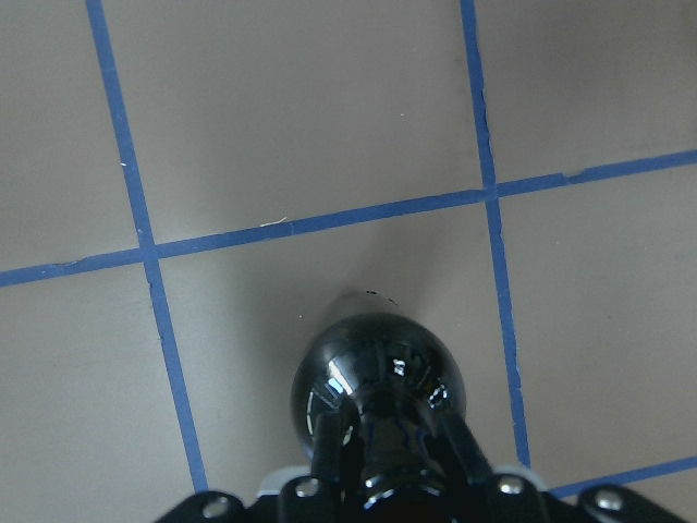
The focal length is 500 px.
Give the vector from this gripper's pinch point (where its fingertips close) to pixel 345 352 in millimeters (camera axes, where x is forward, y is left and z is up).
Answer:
(51, 15, 20)

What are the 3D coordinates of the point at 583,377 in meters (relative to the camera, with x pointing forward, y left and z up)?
(0.383, -0.175, -0.089)

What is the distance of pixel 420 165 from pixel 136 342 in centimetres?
23.4

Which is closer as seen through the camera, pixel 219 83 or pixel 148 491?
pixel 219 83

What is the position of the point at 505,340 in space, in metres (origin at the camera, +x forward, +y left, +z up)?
(0.374, -0.113, -0.059)

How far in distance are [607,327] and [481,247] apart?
11.6 centimetres

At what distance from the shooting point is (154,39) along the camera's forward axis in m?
0.328

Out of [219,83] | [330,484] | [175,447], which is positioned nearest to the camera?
[330,484]

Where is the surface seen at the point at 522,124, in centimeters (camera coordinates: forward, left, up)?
(35.6, -11.9, 9.6)

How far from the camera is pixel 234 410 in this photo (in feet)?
1.192

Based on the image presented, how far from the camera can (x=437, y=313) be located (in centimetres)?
36.7

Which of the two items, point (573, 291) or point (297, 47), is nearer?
point (297, 47)

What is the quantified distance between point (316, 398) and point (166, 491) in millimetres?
230

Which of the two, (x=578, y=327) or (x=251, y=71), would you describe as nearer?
(x=251, y=71)

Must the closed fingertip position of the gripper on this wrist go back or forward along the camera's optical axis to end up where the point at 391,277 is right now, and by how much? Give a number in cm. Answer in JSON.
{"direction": "forward", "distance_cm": 20.1}

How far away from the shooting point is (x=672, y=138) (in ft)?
1.203

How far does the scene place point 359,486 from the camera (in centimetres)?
12.9

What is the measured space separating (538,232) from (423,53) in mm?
151

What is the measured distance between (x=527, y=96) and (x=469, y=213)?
9.0cm

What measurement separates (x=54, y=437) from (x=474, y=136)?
36.4cm

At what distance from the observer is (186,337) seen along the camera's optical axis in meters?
0.354

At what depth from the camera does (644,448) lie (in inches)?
15.56

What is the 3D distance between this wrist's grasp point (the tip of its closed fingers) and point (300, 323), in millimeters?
206

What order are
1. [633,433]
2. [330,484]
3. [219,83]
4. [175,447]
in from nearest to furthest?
[330,484]
[219,83]
[175,447]
[633,433]

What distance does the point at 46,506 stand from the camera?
0.360m

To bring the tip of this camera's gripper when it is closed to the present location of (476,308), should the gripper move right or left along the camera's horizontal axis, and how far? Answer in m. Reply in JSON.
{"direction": "right", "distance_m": 0.078}

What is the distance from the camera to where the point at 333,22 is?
33.7 centimetres
